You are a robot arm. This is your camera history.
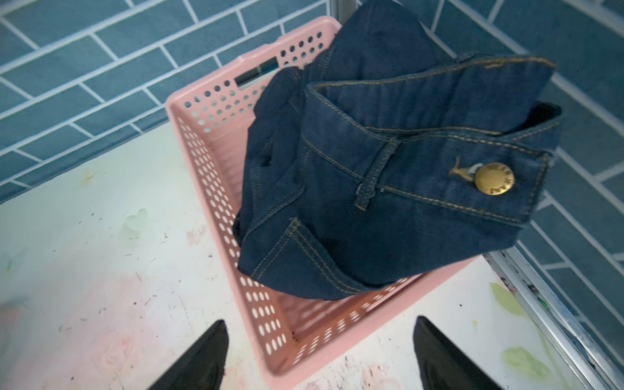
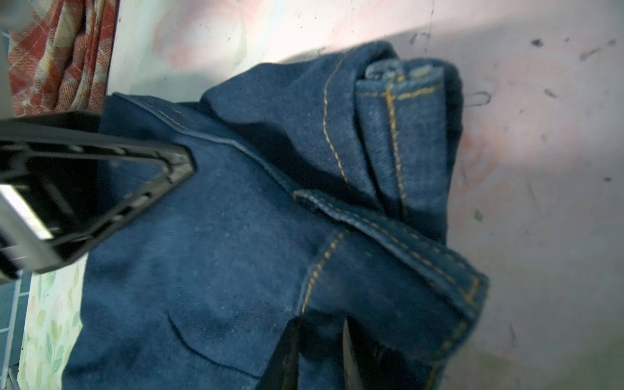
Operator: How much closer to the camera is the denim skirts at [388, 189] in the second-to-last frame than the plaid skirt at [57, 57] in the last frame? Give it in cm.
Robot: 11.5 centimetres
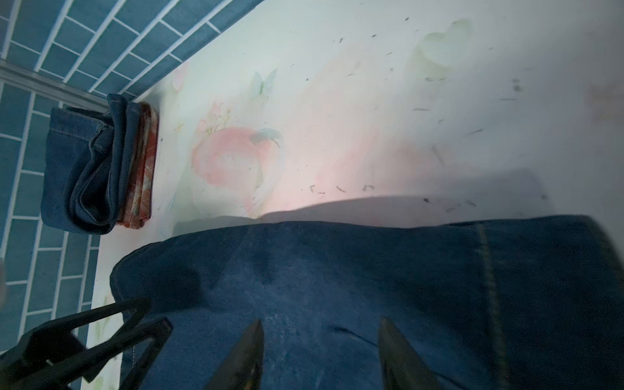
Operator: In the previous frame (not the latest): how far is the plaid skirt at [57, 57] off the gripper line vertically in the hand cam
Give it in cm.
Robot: 11.7 centimetres up
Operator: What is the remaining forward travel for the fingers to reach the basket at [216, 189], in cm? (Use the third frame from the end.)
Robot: 19.5 centimetres
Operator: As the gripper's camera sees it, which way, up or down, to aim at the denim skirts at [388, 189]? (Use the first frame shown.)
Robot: Up
